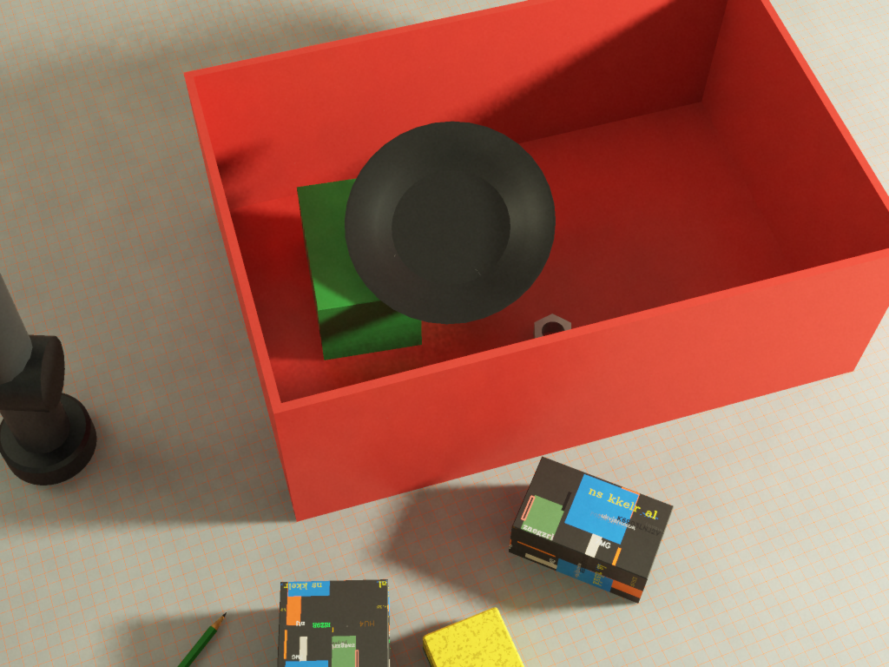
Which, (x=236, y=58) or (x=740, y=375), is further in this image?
(x=236, y=58)

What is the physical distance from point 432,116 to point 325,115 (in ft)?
0.414

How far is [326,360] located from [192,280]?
0.602 feet

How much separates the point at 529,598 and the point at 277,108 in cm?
56.2

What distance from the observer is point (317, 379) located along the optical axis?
1.350 meters

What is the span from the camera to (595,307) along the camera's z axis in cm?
140.0

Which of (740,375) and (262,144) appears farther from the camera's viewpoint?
(262,144)

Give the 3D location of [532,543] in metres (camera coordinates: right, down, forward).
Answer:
(0.082, 0.196, 1.212)

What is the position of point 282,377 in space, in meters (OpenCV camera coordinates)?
(-0.168, 0.046, 1.351)

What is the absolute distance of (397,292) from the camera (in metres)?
1.283

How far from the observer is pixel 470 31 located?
134.4 cm

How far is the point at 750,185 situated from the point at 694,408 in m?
0.307

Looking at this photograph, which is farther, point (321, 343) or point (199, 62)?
point (199, 62)

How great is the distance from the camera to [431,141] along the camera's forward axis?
131.4cm

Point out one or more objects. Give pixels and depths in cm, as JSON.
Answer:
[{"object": "box", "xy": [589, 529], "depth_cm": 119.9}]

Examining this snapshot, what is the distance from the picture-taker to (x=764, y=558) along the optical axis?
125.2 centimetres

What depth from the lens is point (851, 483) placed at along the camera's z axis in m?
1.295

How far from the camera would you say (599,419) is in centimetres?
127.7
